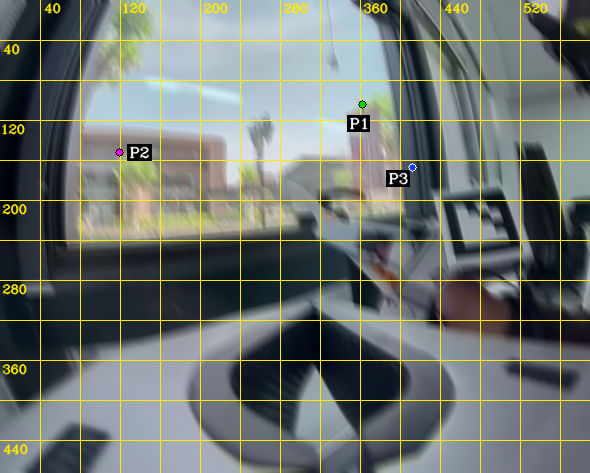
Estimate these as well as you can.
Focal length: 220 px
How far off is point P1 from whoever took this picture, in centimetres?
50.8
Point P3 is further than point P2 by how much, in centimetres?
37.1
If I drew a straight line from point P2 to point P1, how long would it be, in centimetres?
56.2
